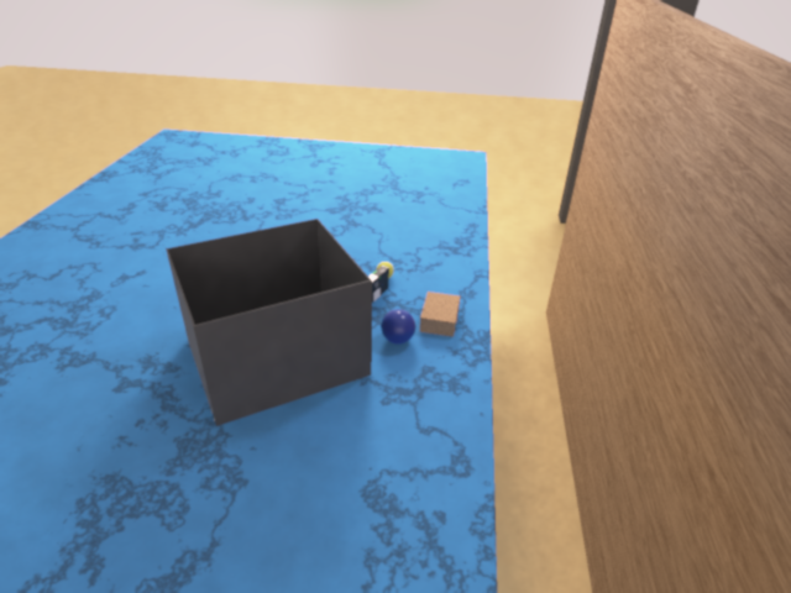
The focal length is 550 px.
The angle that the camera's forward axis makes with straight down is 55 degrees.
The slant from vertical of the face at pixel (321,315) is 0 degrees.
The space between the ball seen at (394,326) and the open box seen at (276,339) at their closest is 55 mm.
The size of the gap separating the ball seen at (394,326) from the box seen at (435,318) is 17 mm.
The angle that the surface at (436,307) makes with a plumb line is 90 degrees.
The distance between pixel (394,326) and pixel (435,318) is 97 mm.
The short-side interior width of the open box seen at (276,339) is 233 mm.
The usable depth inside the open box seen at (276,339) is 200 mm.
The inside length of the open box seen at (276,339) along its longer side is 269 mm.
